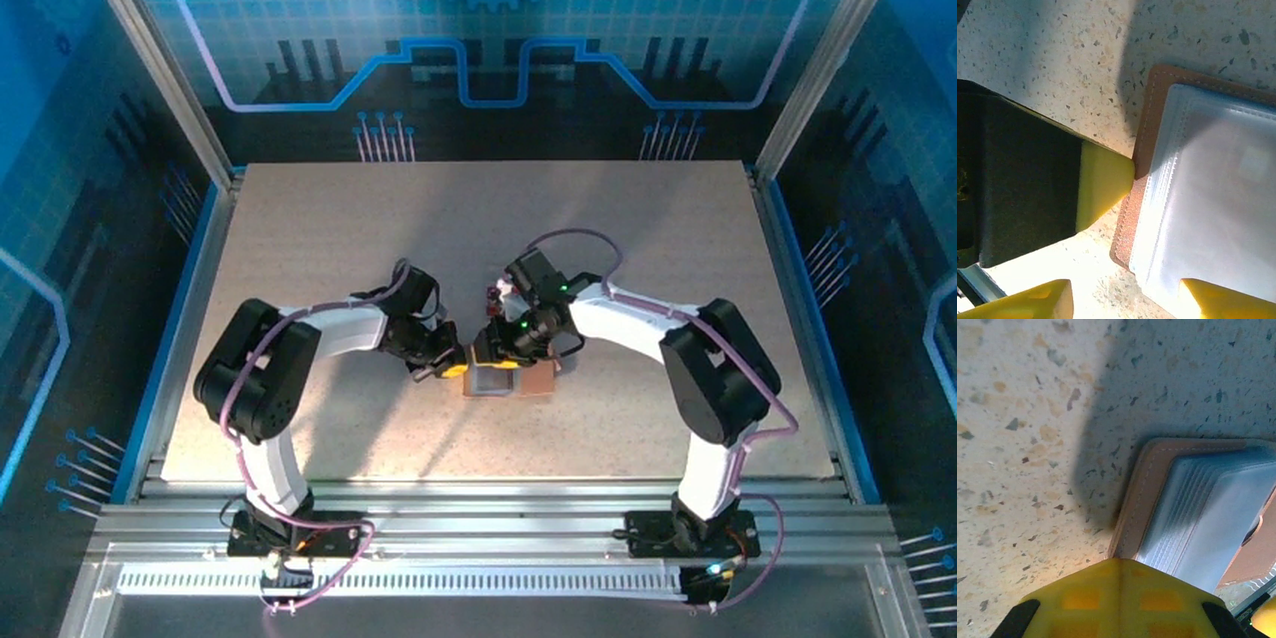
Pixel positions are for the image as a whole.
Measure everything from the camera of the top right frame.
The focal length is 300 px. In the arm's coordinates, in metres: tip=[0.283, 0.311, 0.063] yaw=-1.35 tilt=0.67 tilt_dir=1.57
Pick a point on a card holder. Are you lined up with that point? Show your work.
Card holder: pixel (1144, 143)
Going straight down, the gripper lands at: (1183, 243)
Gap right in the picture: about -0.026 m
Gap up in the picture: about 0.038 m
Picture right, in the arm's axes = (cos(yaw), sin(yaw)) = (cos(-1.35), sin(-1.35)) = (0.219, -0.976)
Picture up, in the arm's axes = (-sin(yaw), cos(yaw)) = (0.976, 0.219)
Move = gap right * picture right + gap up * picture up = -0.026 * (0.219, -0.976) + 0.038 * (0.976, 0.219) = (0.031, 0.034) m
Target = tip + move = (0.283, 0.311) + (0.031, 0.034) = (0.314, 0.345) m
Length of the move = sqrt(0.031^2 + 0.034^2) = 0.046 m
Lined up (within 0.02 m)? 0.046 >= 0.02, so no
